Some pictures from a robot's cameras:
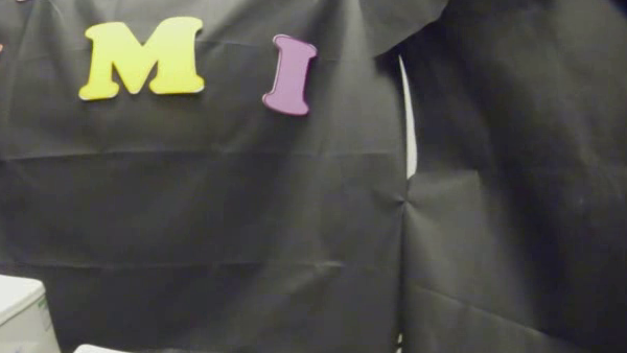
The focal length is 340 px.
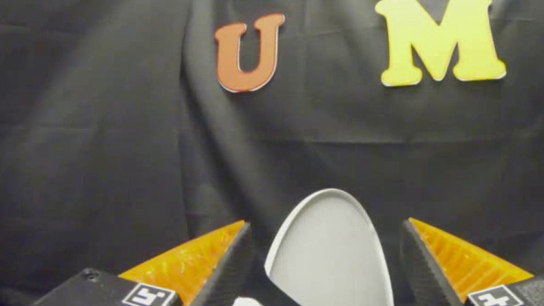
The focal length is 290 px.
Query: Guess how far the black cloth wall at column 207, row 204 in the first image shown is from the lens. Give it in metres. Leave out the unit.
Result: 1.001
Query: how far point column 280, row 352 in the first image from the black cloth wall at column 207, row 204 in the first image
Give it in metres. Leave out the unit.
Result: 0.659
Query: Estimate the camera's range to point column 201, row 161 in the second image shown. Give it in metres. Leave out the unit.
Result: 1.282
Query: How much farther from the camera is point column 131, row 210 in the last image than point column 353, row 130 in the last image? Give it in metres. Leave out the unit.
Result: 0.148
